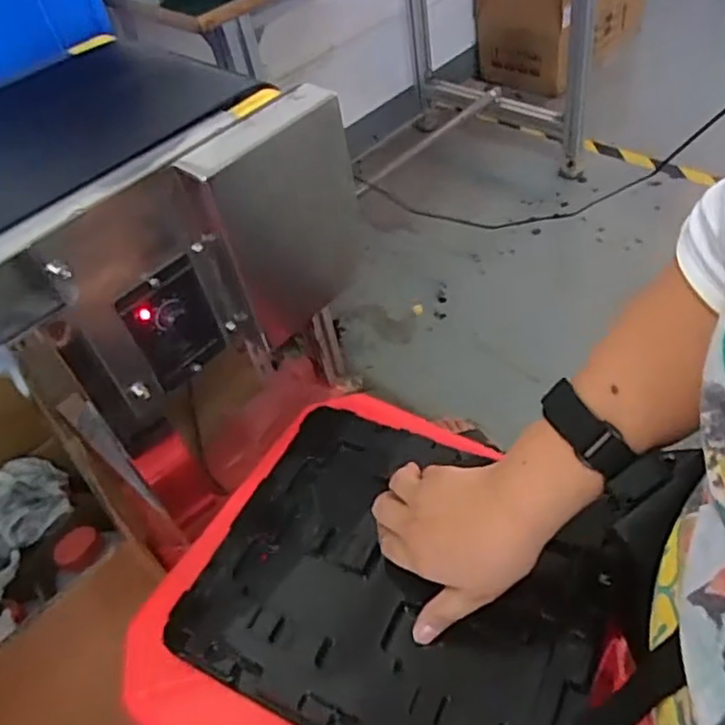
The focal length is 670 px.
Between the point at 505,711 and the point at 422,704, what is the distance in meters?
0.05

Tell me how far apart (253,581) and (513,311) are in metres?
1.00

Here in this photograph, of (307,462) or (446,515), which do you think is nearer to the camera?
(446,515)

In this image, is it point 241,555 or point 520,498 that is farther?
point 241,555

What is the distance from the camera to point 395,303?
4.701 feet

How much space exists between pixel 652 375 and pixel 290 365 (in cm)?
96.1

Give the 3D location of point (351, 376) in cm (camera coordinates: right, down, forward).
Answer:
(-1.5, 1.9, 129.9)

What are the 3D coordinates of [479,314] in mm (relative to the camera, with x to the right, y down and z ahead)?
(254, -110, 1402)

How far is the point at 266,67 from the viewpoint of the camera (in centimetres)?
148.6

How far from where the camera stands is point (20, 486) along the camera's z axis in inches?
34.48

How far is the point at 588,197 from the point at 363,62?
0.68 m

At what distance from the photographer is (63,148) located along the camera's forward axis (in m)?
0.55

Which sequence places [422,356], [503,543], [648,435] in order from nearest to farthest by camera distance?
[648,435]
[503,543]
[422,356]

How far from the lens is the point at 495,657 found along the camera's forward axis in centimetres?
45.6

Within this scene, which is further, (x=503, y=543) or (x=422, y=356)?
(x=422, y=356)

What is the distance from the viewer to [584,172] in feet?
5.43

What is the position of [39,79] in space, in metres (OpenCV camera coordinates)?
(-0.261, -0.233, 0.541)

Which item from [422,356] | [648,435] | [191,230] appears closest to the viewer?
[648,435]

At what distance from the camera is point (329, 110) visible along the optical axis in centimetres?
46.8

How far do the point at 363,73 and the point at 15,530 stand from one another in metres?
1.37

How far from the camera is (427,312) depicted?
1.42 m

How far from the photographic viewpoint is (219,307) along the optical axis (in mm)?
529

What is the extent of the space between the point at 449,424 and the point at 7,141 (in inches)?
32.52
